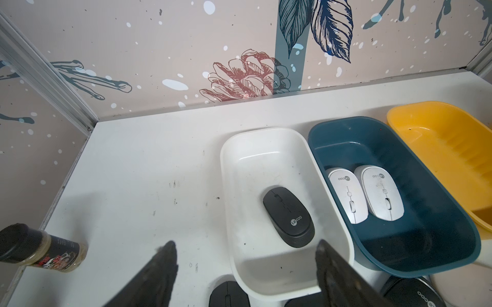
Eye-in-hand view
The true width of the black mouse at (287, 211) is 5.9 cm.
